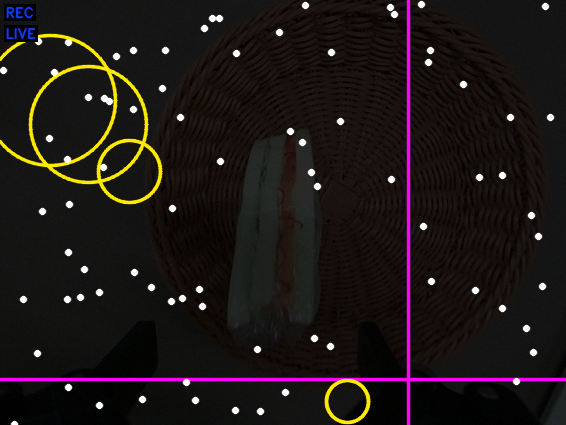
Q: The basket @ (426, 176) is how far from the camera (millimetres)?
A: 281
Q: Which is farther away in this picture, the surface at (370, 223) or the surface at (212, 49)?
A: surface at (370, 223)
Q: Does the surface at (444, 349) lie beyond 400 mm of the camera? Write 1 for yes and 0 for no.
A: 0
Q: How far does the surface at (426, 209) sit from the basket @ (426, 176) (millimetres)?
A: 28
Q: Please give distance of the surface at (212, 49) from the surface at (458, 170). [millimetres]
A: 216
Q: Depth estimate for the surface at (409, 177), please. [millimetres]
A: 280
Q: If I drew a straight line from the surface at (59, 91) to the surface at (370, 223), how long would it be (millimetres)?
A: 291
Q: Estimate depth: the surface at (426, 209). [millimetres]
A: 287
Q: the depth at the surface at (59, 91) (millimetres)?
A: 295
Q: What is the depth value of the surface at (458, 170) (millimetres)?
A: 287
